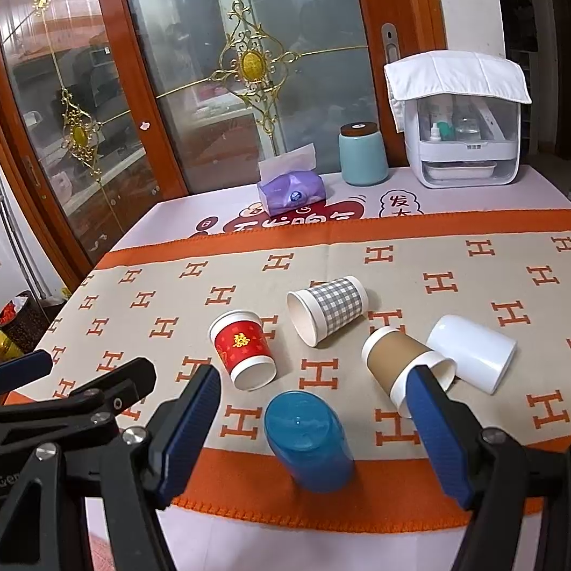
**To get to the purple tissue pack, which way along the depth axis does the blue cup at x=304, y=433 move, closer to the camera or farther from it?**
Farther.

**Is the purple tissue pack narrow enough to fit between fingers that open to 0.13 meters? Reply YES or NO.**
YES.

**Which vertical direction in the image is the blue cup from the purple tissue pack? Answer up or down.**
Down.

